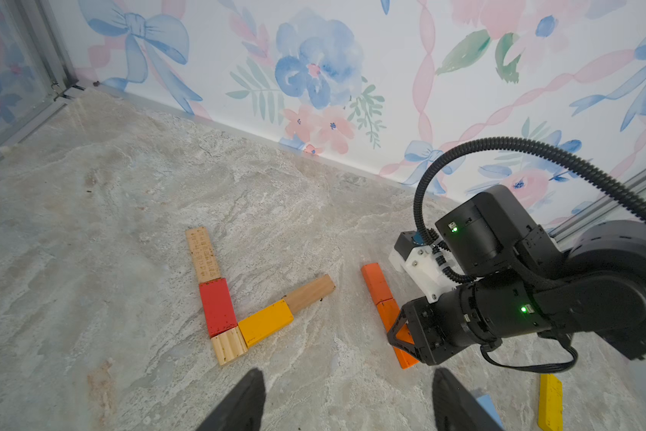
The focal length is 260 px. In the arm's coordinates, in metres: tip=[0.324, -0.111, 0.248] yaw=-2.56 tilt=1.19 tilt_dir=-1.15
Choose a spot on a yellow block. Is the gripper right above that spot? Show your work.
Yellow block: pixel (275, 317)
Spot straight below the gripper: (264, 429)
Offset right in the image ~ -0.011 m (as if seen from straight overhead; perspective puts the point's pixel right of the landing spot)
Offset up in the image ~ 0.104 m
Image right, in the arm's axes = (cos(yaw), sin(yaw)) = (cos(-2.56), sin(-2.56)) = (-0.836, -0.549)
Image up, in the arm's axes = (-sin(yaw), cos(yaw)) = (0.549, -0.836)
Move = offset right * image right + offset up * image up = -0.011 * (-0.836, -0.549) + 0.104 * (0.549, -0.836) = (0.066, -0.081) m
Goal = tip + move = (0.324, -0.111) + (0.066, -0.081) = (0.390, -0.192) m
Length of the move = sqrt(0.066**2 + (-0.081)**2) = 0.104 m
Lined up (within 0.02 m)? 0.104 >= 0.02, so no
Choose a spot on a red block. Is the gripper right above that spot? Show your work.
Red block: pixel (214, 290)
Spot straight below the gripper: (264, 429)
Offset right in the image ~ -0.086 m
Offset up in the image ~ 0.124 m
Image right, in the arm's axes = (cos(yaw), sin(yaw)) = (cos(-2.56), sin(-2.56)) = (-0.836, -0.549)
Image up, in the arm's axes = (-sin(yaw), cos(yaw)) = (0.549, -0.836)
Move = offset right * image right + offset up * image up = -0.086 * (-0.836, -0.549) + 0.124 * (0.549, -0.836) = (0.140, -0.056) m
Goal = tip + move = (0.324, -0.111) + (0.140, -0.056) = (0.464, -0.167) m
Length of the move = sqrt(0.140**2 + (-0.056)**2) = 0.151 m
Lined up (within 0.02 m)? 0.151 >= 0.02, so no
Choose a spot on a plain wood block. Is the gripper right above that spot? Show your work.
Plain wood block: pixel (199, 242)
Spot straight below the gripper: (264, 429)
Offset right in the image ~ -0.122 m
Offset up in the image ~ 0.179 m
Image right, in the arm's axes = (cos(yaw), sin(yaw)) = (cos(-2.56), sin(-2.56)) = (-0.836, -0.549)
Image up, in the arm's axes = (-sin(yaw), cos(yaw)) = (0.549, -0.836)
Move = offset right * image right + offset up * image up = -0.122 * (-0.836, -0.549) + 0.179 * (0.549, -0.836) = (0.200, -0.083) m
Goal = tip + move = (0.324, -0.111) + (0.200, -0.083) = (0.524, -0.194) m
Length of the move = sqrt(0.200**2 + (-0.083)**2) = 0.217 m
Lined up (within 0.02 m)? 0.217 >= 0.02, so no
